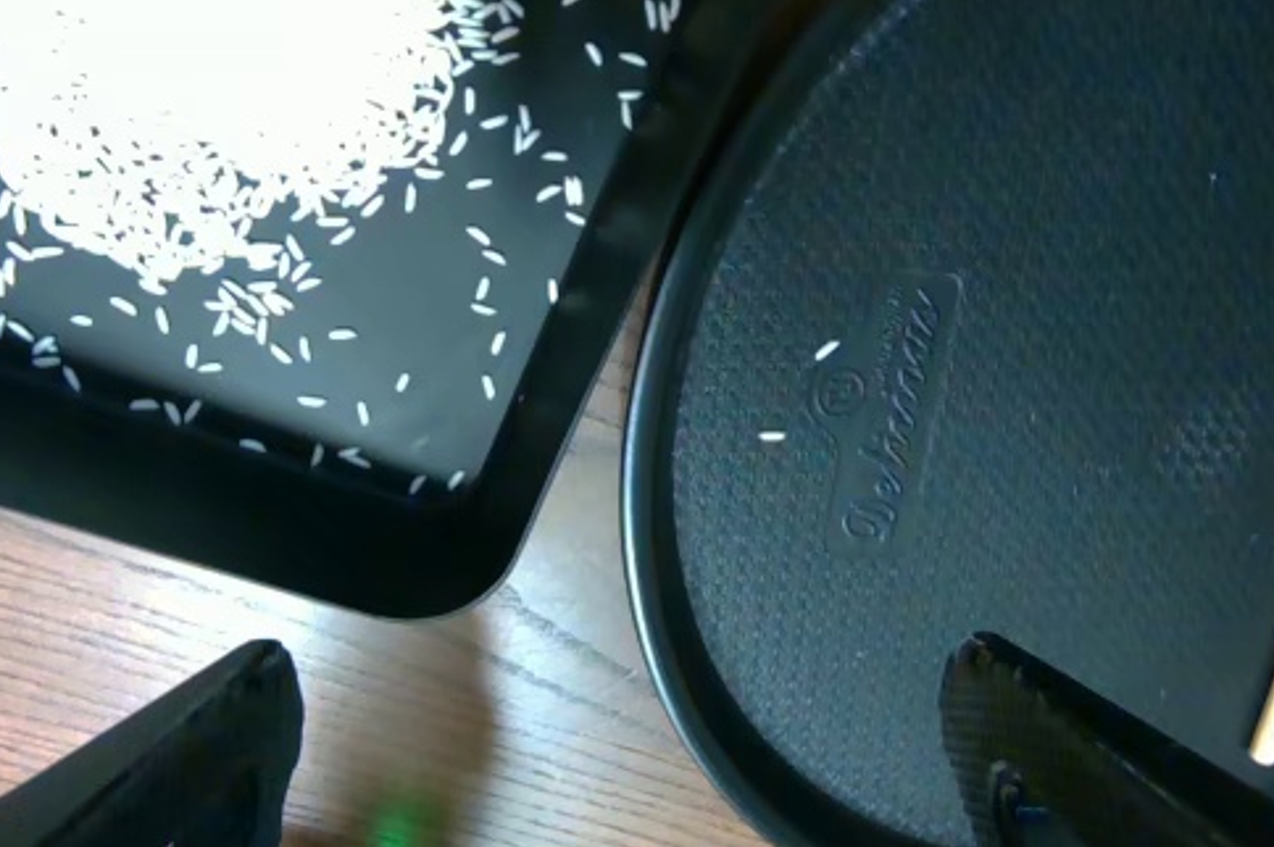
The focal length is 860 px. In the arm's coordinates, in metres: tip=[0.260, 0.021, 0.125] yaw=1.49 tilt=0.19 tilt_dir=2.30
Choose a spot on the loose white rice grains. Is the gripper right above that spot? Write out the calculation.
Loose white rice grains: pixel (172, 64)
Where the gripper would land: (555, 357)
Error right in the image ≈ -0.084 m
Error up in the image ≈ 0.067 m
Image right, in the arm's axes = (cos(yaw), sin(yaw)) = (cos(1.49), sin(1.49)) = (0.081, 0.997)
Image up, in the arm's axes = (-sin(yaw), cos(yaw)) = (-0.997, 0.081)
Move = error right * image right + error up * image up = -0.084 * (0.081, 0.997) + 0.067 * (-0.997, 0.081) = (-0.074, -0.078) m
Goal = tip + move = (0.260, 0.021) + (-0.074, -0.078) = (0.186, -0.057) m
Distance to move = sqrt((-0.074)^2 + (-0.078)^2) = 0.108 m
Lined up (within 0.02 m)? 0.108 >= 0.02, so no
